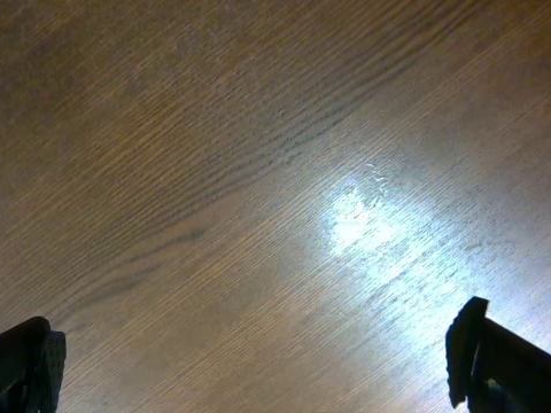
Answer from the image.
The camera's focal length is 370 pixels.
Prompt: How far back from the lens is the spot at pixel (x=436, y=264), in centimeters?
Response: Somewhere near 29.3 cm.

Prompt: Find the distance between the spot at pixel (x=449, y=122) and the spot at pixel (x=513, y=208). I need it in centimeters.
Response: My estimate is 9.3 cm.

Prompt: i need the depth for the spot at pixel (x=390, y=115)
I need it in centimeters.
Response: The camera is 25.0 cm from the spot at pixel (x=390, y=115).

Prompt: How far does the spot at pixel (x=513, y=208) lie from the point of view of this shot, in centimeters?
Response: Roughly 30.0 cm.

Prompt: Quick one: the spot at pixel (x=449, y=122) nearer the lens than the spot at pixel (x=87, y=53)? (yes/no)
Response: no

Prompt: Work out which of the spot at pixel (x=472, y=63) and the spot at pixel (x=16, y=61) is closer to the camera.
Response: The spot at pixel (x=16, y=61).

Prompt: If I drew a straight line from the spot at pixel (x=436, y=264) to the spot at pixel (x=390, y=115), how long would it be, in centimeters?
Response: Around 12.1 cm.

